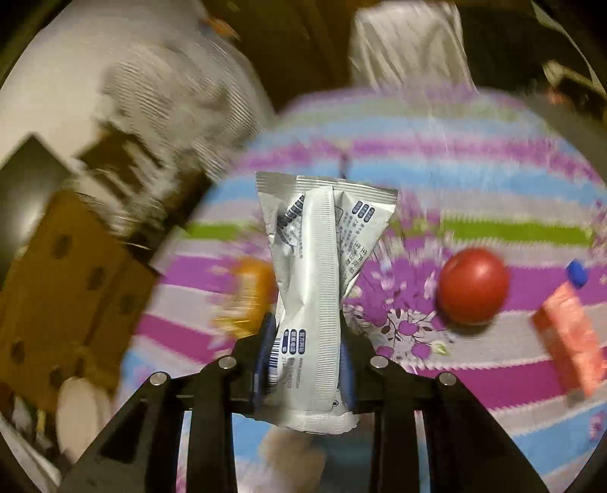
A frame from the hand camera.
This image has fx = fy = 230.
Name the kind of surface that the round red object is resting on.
A cloth-covered table
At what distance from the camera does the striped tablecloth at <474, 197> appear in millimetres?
269 millimetres
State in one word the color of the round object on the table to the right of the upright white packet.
Red
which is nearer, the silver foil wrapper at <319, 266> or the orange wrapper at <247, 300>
the silver foil wrapper
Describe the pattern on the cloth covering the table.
It has colorful stripes in purple, blue, green and pale tones, with purple flowers.
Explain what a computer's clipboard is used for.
It temporarily holds copied or cut data so that it can be pasted elsewhere.
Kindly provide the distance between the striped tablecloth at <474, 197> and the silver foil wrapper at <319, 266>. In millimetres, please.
312 millimetres
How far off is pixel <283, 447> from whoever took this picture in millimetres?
160 millimetres
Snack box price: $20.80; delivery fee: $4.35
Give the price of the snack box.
$20.80
